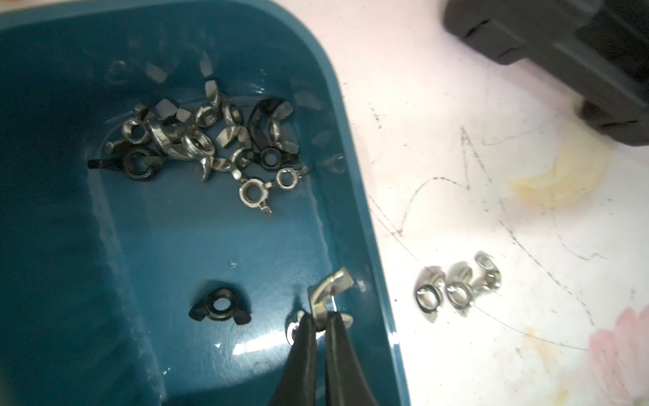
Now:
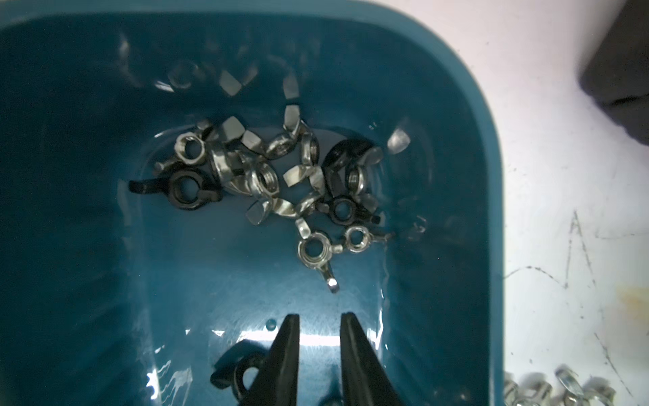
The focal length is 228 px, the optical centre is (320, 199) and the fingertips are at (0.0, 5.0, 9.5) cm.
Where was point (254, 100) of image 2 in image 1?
[180, 83]
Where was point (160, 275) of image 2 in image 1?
[132, 238]
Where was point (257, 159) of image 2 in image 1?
[189, 128]
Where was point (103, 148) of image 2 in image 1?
[62, 137]
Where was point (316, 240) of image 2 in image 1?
[253, 185]
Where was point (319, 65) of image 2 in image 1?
[225, 45]
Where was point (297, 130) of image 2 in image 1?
[218, 99]
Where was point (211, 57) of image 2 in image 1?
[135, 53]
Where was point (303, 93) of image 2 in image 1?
[216, 70]
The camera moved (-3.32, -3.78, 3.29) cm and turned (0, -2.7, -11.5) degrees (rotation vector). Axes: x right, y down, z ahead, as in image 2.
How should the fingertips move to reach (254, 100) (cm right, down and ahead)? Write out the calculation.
Match in image 1: (180, 83)
Lens distortion: small
Without the rotation = (180, 83) rotated by (0, 2.7, 11.5) degrees = (219, 62)
Parallax in y = 62 - 100 = -38 px
Pixels from centre = 62 - 199 = -137 px
Depth = (focal length × move down - pixels from centre × move ahead) / parallax = (228 × (-3.78) - (-137) × 3.29) / (-38) = (-861.84 - (-450.73)) / (-38) = -411.11 / (-38) = 10.8 cm
Right of the camera ≈ -3.1 cm
Down from the camera ≈ -4.4 cm
From the fingertips = (right, down, depth) - fingertips = (-3.1, -4.4, 10.8) - (0.0, 5.0, 9.5) = (-3.1, -9.4, 1.3) cm
Is that point where the fingertips would close? no
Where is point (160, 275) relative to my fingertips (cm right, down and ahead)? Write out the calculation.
Match in image 1: (132, 238)
Lens distortion: small
Without the rotation = (132, 238) rotated by (0, 2.7, 11.5) degrees = (146, 201)
Parallax in y = 201 - 275 = -74 px
Pixels from centre = 201 - 199 = 2 px
Depth = (focal length × move down - pixels from centre × move ahead) / parallax = (228 × (-3.78) - 2 × 3.29) / (-74) = (-861.84 - 6.58) / (-74) = -868.42 / (-74) = 11.7 cm
Right of the camera ≈ -8.2 cm
Down from the camera ≈ 3.7 cm
From the fingertips = (right, down, depth) - fingertips = (-8.2, 3.7, 11.7) - (0.0, 5.0, 9.5) = (-8.2, -1.3, 2.2) cm
Is that point where the fingertips would close? no
